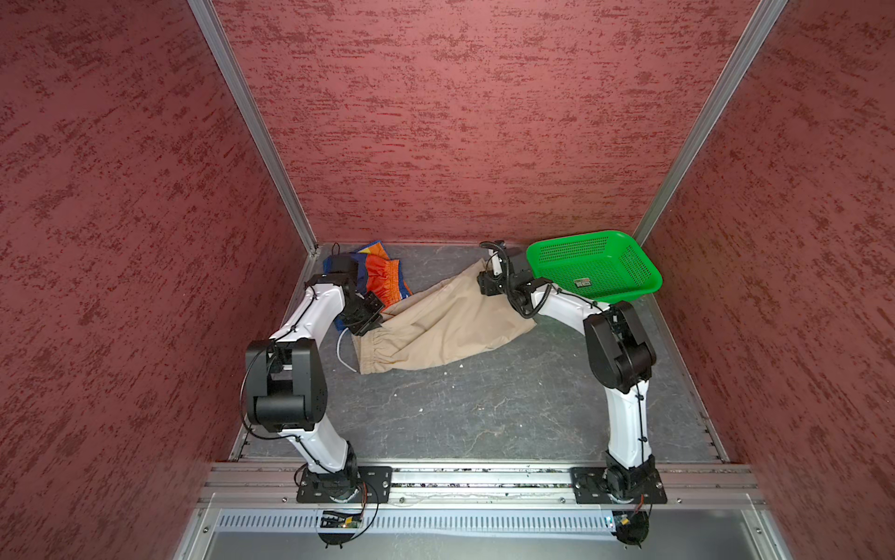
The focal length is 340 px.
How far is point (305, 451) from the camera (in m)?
0.562
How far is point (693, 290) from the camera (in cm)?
97.4
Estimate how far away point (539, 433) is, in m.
0.833
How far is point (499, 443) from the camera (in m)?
0.818
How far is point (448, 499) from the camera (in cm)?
74.2
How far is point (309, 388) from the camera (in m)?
0.476
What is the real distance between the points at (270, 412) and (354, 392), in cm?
44.0
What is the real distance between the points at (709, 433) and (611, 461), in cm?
38.7
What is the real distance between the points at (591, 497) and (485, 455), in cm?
24.1
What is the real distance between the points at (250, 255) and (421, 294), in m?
0.482
